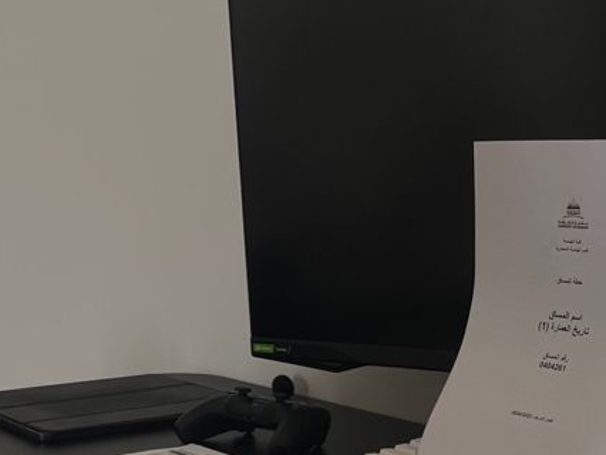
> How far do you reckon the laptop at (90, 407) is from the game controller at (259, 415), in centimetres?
roughly 19.4 centimetres
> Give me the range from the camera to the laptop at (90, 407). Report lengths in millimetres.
1475 millimetres from the camera.
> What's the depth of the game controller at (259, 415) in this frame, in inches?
Looks like 52.5 inches.
